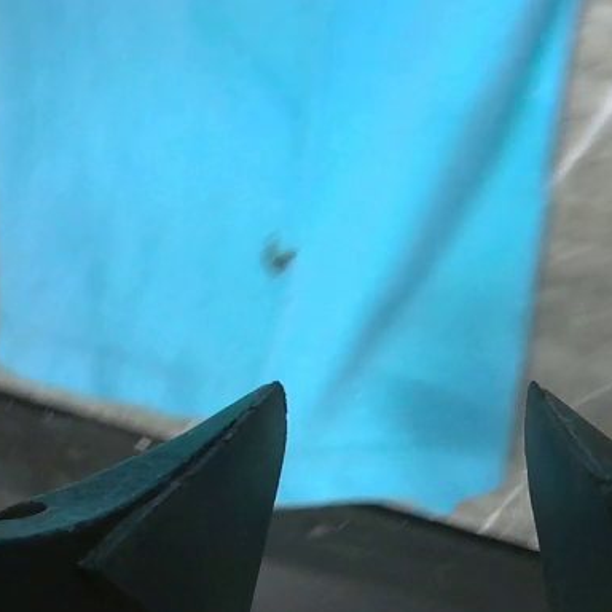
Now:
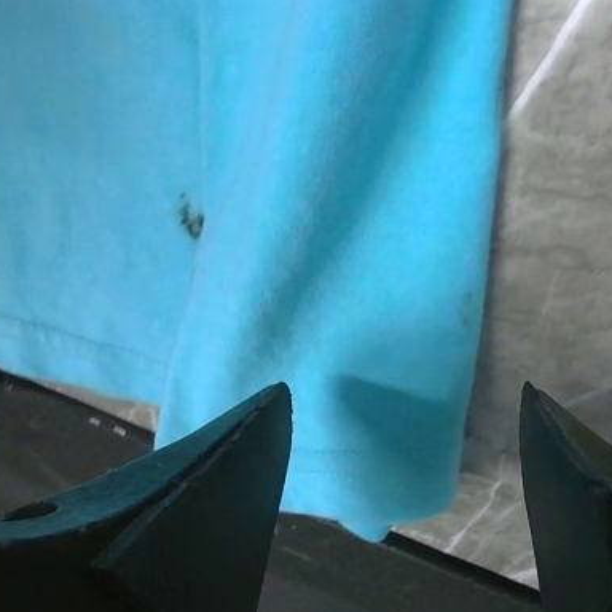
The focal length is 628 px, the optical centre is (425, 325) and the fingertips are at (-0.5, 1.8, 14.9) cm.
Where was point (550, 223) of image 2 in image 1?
[579, 261]
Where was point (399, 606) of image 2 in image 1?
[437, 586]
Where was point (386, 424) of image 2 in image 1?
[446, 421]
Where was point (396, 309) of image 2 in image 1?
[457, 330]
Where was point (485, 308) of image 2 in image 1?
[530, 326]
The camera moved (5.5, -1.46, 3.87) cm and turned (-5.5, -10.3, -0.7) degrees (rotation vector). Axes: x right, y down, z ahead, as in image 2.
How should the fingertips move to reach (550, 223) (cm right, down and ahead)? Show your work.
In image 1: (579, 261)
Lens distortion: small
Without the rotation = (579, 261) rotated by (5.5, 10.3, 0.7) degrees = (710, 196)
Parallax in x = 710 - 550 = 160 px
Pixels from centre = 710 - 425 = 285 px
Depth = (focal length · move right - pixels from centre · move ahead) / parallax = (628 · 5.5 - 285 · 3.87) / 160 = (3454 - 1102.95) / 160 = 2351.05 / 160 = 14.7 cm
Right of the camera = (x - centre x) · depth / focal length = (550 - 425) · 14.7 / 628 = 2.9 cm
Down from the camera = (y - centre y) · depth / focal length = (223 - 325) · 14.7 / 628 = -2.4 cm
From the fingertips = (right, down, depth) - fingertips = (2.9, -2.4, 14.7) - (-0.5, 1.8, 14.9) = (3.4, -4.2, -0.2) cm
Between the fingers? no
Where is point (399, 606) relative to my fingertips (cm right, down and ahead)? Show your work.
In image 1: (437, 586)
Lens distortion: small
Without the rotation = (437, 586) rotated by (5.5, 10.3, 0.7) degrees = (546, 523)
Parallax in x = 546 - 399 = 147 px
Pixels from centre = 546 - 425 = 121 px
Depth = (focal length · move right - pixels from centre · move ahead) / parallax = (628 · 5.5 - 121 · 3.87) / 147 = (3454 - 468.27) / 147 = 2985.73 / 147 = 20.3 cm
Right of the camera = (x - centre x) · depth / focal length = (399 - 425) · 20.3 / 628 = -0.8 cm
Down from the camera = (y - centre y) · depth / focal length = (606 - 325) · 20.3 / 628 = 9.1 cm
From the fingertips = (right, down, depth) - fingertips = (-0.8, 9.1, 20.3) - (-0.5, 1.8, 14.9) = (-0.3, 7.3, 5.4) cm
Between the fingers? no
